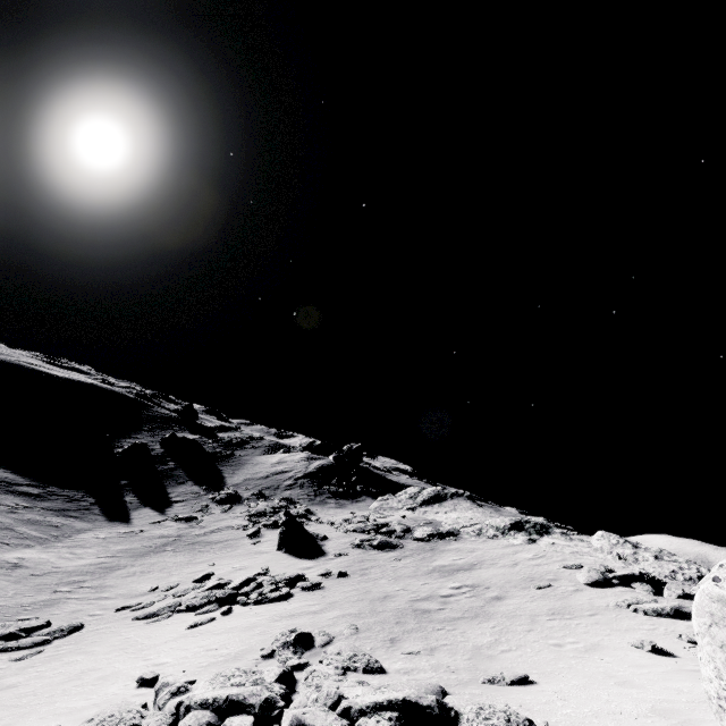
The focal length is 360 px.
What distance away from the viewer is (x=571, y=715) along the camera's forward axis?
660cm

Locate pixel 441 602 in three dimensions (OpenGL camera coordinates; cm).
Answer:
(296, -901, -1363)

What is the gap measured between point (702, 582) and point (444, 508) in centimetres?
1926

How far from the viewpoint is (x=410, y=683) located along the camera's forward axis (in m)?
7.36

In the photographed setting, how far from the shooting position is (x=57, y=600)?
1677 cm

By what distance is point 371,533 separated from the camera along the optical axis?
24891mm

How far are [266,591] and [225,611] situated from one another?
7.09ft

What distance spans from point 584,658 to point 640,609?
14.0ft

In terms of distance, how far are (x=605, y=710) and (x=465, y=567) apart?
11995 millimetres

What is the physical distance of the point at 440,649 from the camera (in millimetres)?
9938

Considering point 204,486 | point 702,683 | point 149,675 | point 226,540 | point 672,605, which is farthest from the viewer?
point 204,486

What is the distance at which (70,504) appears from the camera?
101 ft

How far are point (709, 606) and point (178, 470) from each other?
4715 cm

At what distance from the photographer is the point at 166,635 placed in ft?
41.0

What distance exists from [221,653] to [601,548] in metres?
20.6

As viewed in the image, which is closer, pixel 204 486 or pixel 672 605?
pixel 672 605

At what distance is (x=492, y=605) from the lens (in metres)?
13.2

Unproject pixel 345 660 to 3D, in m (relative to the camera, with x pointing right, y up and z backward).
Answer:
(-0.43, -7.30, -8.90)

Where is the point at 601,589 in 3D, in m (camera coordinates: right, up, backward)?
(9.39, -8.90, -14.28)

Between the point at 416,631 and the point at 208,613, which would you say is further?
the point at 208,613

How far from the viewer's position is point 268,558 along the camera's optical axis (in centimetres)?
2186

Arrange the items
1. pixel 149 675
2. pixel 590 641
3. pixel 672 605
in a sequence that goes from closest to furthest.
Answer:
pixel 149 675, pixel 590 641, pixel 672 605

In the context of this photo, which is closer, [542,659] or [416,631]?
[542,659]
